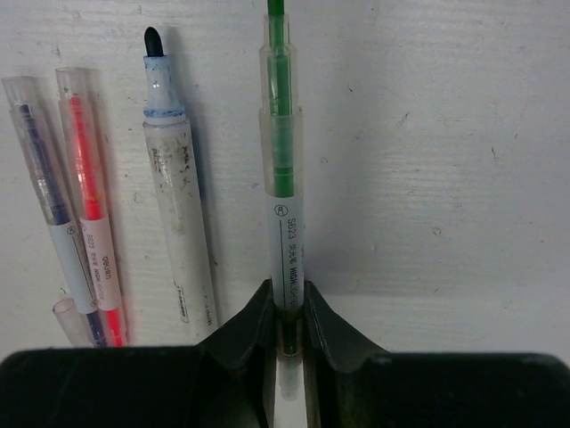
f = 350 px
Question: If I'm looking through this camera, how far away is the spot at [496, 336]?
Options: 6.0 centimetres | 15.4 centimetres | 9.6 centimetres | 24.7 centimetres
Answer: 15.4 centimetres

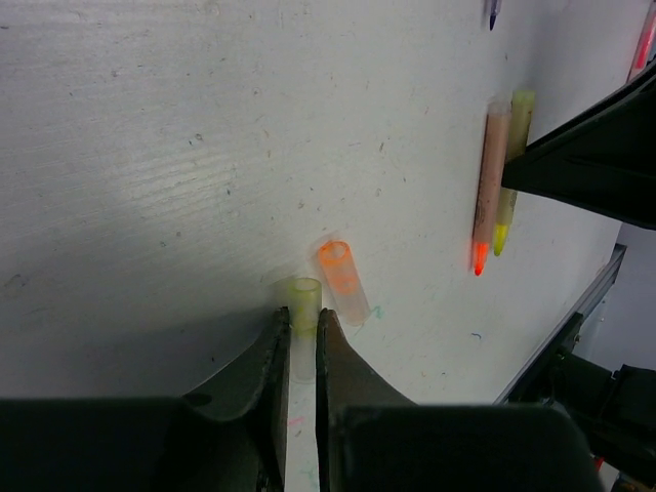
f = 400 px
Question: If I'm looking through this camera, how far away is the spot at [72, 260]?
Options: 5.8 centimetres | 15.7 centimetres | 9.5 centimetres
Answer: 9.5 centimetres

